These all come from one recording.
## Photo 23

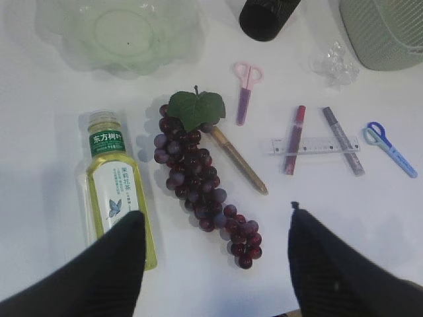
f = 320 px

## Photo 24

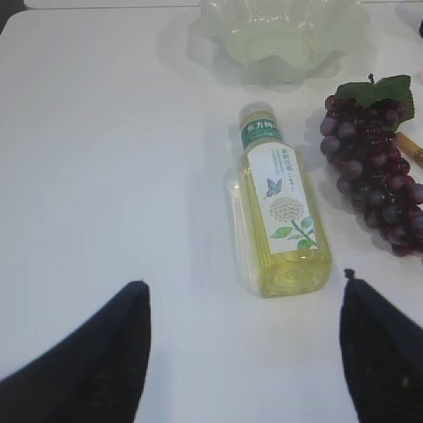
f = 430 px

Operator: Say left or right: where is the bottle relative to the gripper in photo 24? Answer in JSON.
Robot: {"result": "right"}
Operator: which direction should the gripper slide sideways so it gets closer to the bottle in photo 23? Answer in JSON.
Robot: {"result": "left"}
